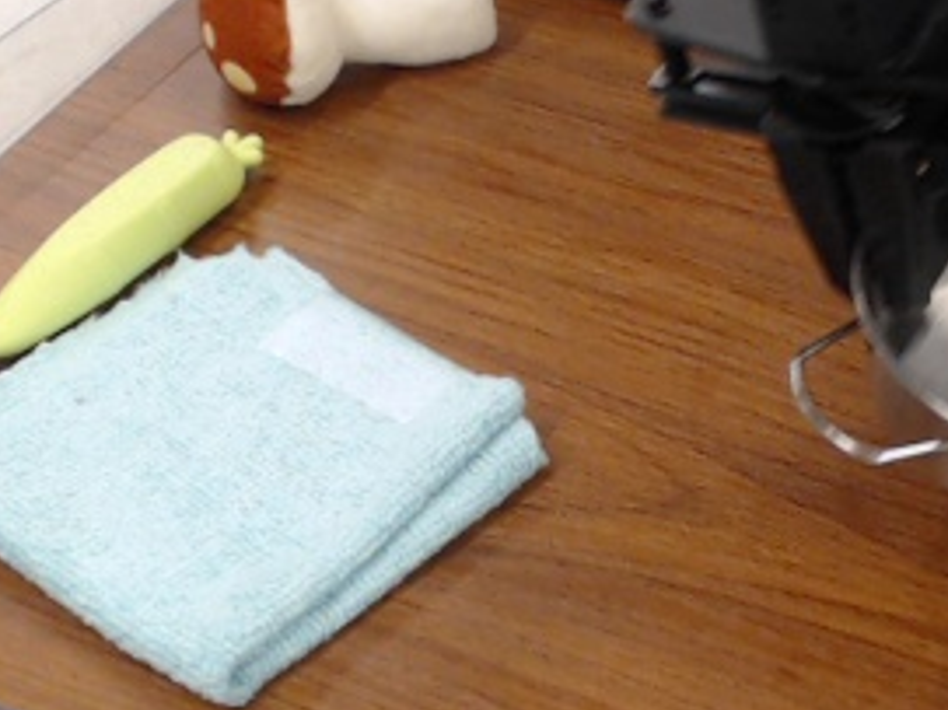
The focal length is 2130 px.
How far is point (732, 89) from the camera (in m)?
0.44
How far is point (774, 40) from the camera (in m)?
0.41
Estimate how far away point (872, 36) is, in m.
0.40
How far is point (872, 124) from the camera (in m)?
0.43
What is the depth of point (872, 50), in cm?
40.0
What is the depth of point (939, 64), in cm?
40.2
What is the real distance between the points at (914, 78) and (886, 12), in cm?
1.5
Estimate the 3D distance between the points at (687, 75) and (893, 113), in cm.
4.9
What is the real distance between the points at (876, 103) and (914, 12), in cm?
2.8
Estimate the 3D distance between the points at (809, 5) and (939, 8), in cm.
2.9
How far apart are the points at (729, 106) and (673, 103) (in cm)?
1.4
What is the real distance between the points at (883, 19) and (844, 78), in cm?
1.7
